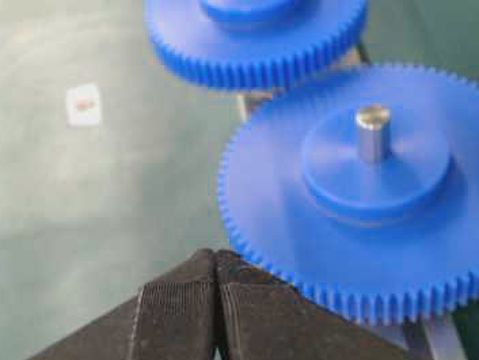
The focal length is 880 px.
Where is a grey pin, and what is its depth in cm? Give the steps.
Pixel: (371, 135)
Edges: (372, 105), (372, 163)
Size in pixels = 163 - 105 = 58 px
Actual size: about 2.1 cm
Distance from the camera = focal length * actual size / size in pixels = 880 * 2.1 / 58 = 31.9 cm
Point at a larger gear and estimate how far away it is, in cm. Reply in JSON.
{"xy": [380, 189], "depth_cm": 31.5}
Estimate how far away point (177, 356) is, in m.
0.10
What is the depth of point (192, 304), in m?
0.12
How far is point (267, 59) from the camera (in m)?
0.34
